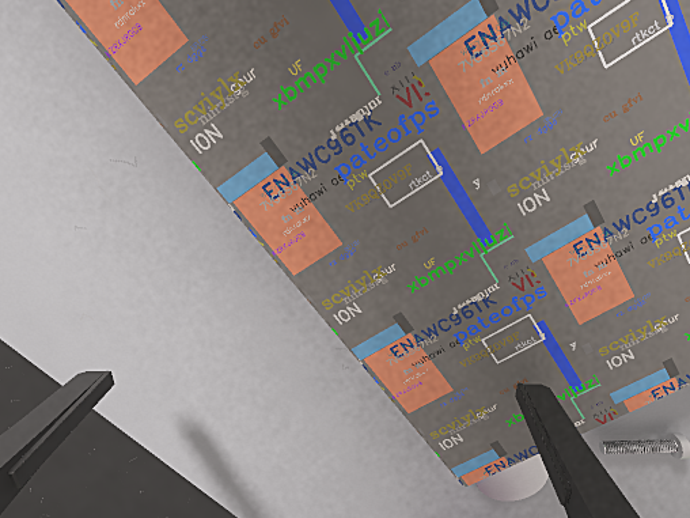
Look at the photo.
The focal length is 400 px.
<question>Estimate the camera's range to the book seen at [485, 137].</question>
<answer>8.3 centimetres</answer>
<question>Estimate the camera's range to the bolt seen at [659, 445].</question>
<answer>12.3 centimetres</answer>
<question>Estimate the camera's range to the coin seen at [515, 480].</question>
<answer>13.7 centimetres</answer>
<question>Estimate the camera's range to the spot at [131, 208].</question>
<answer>11.0 centimetres</answer>
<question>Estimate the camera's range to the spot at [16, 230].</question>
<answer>11.6 centimetres</answer>
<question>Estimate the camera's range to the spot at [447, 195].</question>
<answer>8.9 centimetres</answer>
